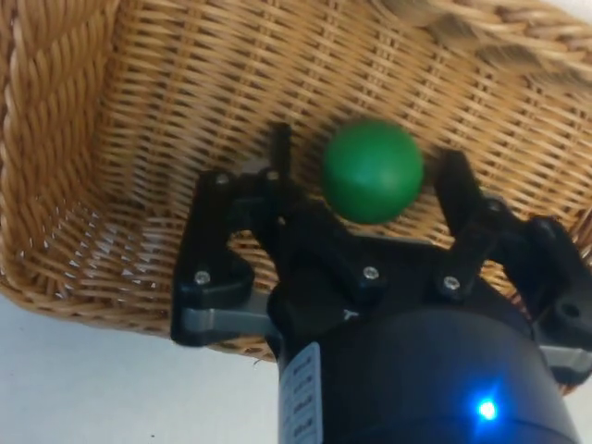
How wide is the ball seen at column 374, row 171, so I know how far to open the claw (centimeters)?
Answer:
4.2 centimeters.
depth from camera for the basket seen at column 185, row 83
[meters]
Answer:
0.233 meters.
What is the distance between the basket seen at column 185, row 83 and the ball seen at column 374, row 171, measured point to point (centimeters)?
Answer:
8.6 centimeters.
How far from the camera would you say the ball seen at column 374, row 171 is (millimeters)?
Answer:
225 millimeters.
